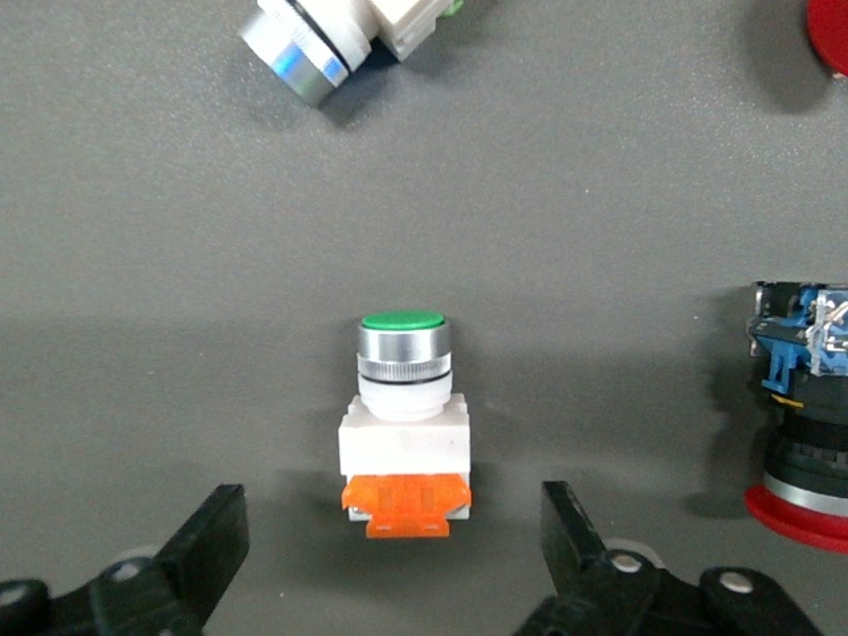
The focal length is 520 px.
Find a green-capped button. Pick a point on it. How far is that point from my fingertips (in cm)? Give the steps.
Where the fingertips would meet: at (395, 517), depth ≈ 16.4 cm
Green-capped button: at (392, 321), depth ≈ 14.9 cm
Ahead = object depth - fingertip depth = 14.9 - 16.4 = -1.5 cm
Right of the fingertips ≈ 0.0 cm
Down from the fingertips ≈ -6.3 cm
Straight-line distance = sqrt(ahead^2 + right^2 + down^2) = sqrt((-1.5)^2 + 0.0^2 + (-6.3)^2) = 6.5 cm
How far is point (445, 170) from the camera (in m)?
0.157
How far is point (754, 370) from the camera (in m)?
0.167
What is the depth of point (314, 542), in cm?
18.0
